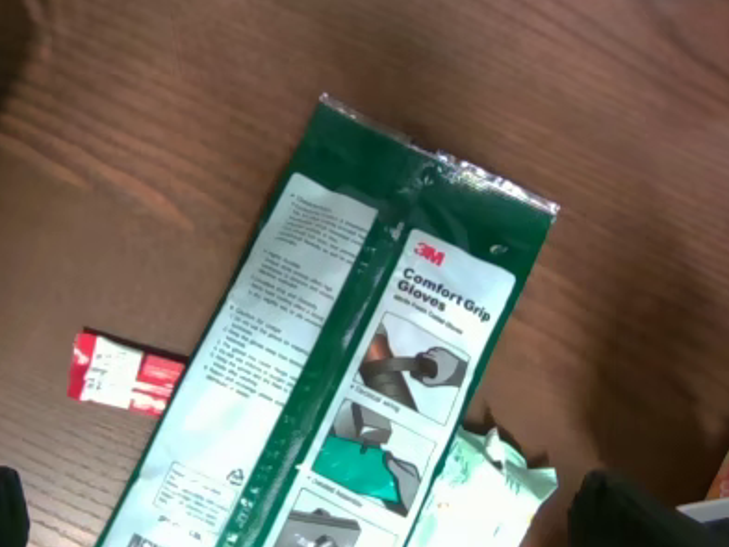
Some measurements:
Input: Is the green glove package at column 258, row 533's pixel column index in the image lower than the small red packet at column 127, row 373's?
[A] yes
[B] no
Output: B
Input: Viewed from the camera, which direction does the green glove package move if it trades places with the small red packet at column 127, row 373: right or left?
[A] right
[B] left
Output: B
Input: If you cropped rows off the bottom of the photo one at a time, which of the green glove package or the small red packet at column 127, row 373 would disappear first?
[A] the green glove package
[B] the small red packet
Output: A
